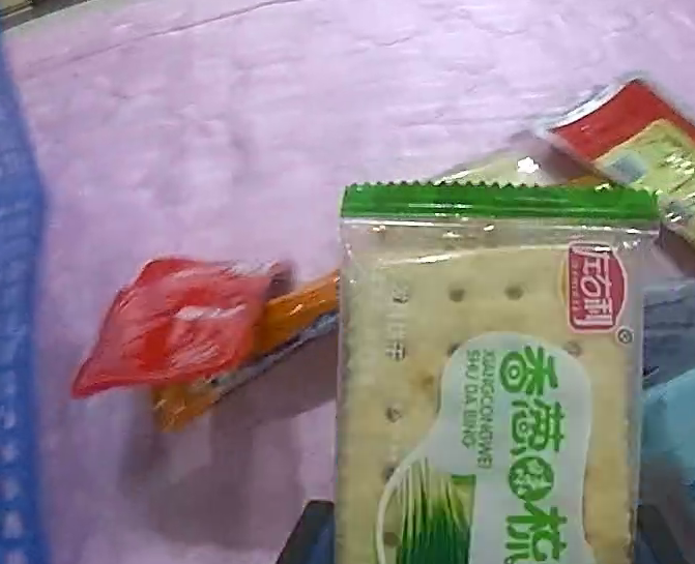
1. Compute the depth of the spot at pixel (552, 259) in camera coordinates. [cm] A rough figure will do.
12 centimetres
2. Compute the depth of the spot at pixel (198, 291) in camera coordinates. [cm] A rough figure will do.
21 centimetres
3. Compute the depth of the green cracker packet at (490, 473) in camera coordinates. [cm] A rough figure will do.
10 centimetres
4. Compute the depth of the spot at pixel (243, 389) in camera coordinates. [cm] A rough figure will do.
21 centimetres
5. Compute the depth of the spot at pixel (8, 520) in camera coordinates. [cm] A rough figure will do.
19 centimetres
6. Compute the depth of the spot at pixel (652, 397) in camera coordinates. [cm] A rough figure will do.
16 centimetres
